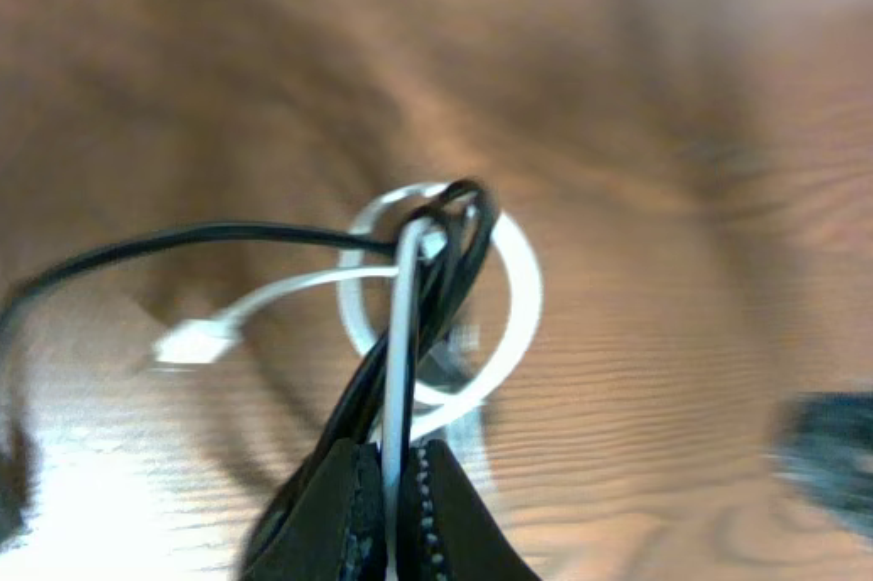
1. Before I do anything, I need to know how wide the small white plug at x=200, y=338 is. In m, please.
About 0.015 m
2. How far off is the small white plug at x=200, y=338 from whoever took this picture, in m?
About 0.184 m
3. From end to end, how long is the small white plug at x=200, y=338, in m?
About 0.027 m
